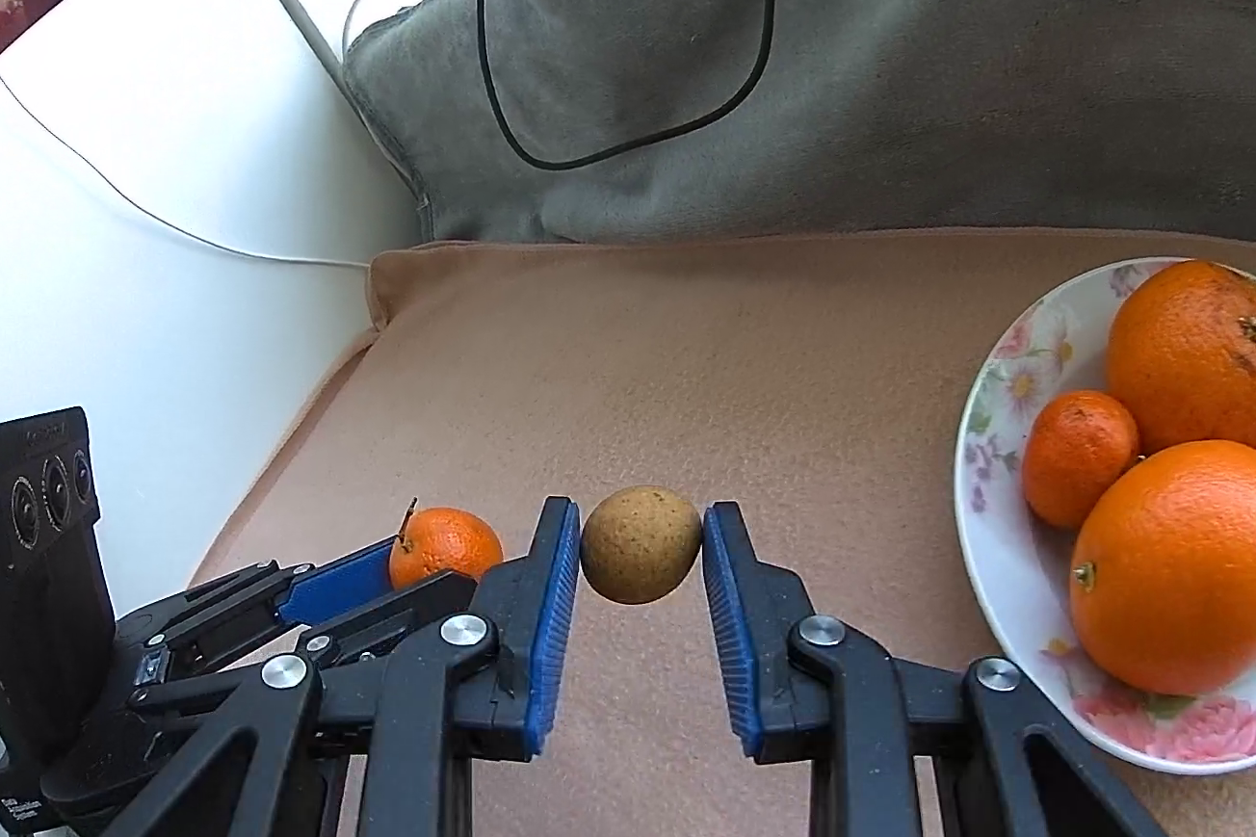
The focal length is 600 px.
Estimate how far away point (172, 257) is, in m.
0.310
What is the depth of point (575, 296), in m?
0.357
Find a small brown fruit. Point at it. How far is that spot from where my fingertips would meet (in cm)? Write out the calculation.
Where the fingertips would meet: at (639, 532), depth ≈ 12.9 cm
Small brown fruit: at (641, 545), depth ≈ 11.4 cm
Forward = object depth − fingertip depth = 11.4 − 12.9 = -1.5 cm
Right of the fingertips ≈ 0.0 cm
Down from the fingertips ≈ -0.2 cm
Straight-line distance = √(forward² + right² + down²) = √((-1.5)² + 0.0² + (-0.2)²) = 1.5 cm
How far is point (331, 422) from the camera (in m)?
0.394
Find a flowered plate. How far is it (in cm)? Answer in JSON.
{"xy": [997, 377], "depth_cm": 17.0}
